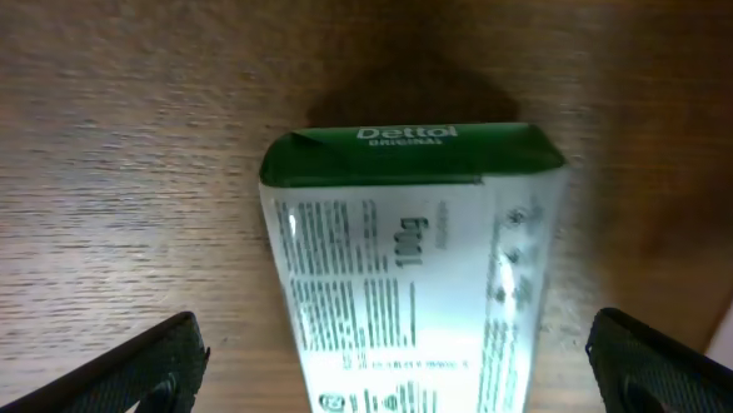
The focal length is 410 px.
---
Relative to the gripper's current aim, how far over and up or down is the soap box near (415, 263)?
Right 0.3 centimeters; up 2.6 centimeters
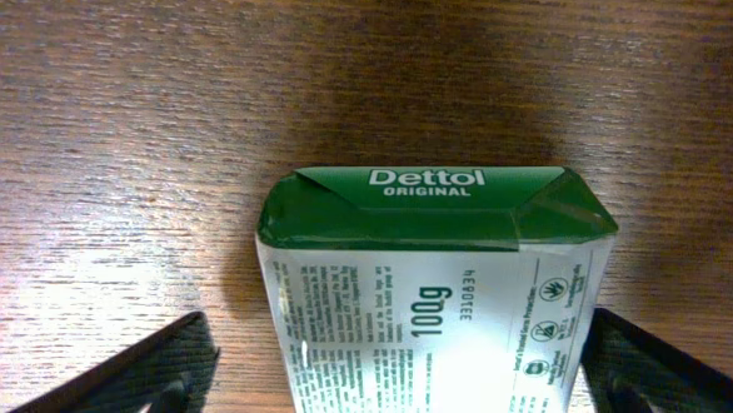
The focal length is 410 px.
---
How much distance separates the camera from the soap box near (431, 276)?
Approximately 6.0 centimeters
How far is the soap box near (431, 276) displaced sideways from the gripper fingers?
Right 0.6 centimeters
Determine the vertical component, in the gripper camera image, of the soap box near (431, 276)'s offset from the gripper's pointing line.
Up 3.4 centimeters
